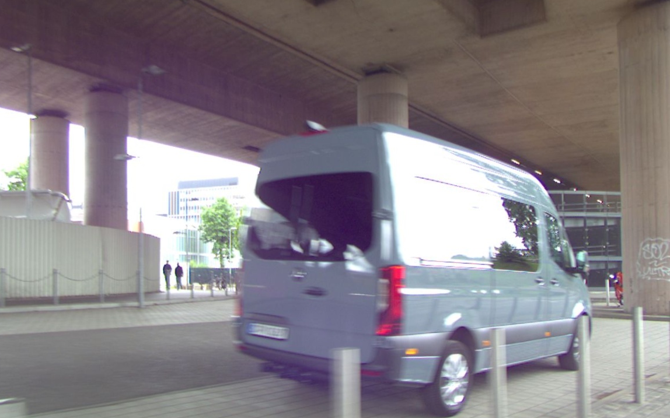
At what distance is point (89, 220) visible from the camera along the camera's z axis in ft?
77.0

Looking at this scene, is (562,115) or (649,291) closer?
(649,291)

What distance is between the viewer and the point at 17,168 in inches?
1837

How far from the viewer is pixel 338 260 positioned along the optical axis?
5114 mm

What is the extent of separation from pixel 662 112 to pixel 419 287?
51.7 ft

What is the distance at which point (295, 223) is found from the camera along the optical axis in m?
5.36

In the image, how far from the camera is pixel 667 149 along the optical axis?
17956 millimetres

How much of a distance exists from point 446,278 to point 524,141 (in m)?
34.6

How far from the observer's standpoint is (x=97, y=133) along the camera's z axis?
23796 mm

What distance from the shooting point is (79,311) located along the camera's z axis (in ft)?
44.3

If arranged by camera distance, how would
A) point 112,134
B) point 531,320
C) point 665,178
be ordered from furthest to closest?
point 112,134 > point 665,178 > point 531,320

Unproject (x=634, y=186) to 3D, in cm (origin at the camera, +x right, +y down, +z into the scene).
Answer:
(855, -55, 1853)

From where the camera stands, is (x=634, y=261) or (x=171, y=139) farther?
(x=171, y=139)

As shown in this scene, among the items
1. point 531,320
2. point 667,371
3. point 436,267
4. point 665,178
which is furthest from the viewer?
point 665,178

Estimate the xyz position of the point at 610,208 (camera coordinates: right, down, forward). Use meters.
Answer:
(16.36, 0.09, 38.24)

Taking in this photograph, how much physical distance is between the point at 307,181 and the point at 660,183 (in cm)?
1553

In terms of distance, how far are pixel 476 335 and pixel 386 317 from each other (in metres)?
1.51

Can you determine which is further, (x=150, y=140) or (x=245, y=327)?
(x=150, y=140)

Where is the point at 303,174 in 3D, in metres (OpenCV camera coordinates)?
(-0.31, -0.31, 5.57)

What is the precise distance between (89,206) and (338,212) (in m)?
19.6

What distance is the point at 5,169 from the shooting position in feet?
155

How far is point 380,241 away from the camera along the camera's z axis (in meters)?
4.94

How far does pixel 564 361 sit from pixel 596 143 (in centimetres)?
3356
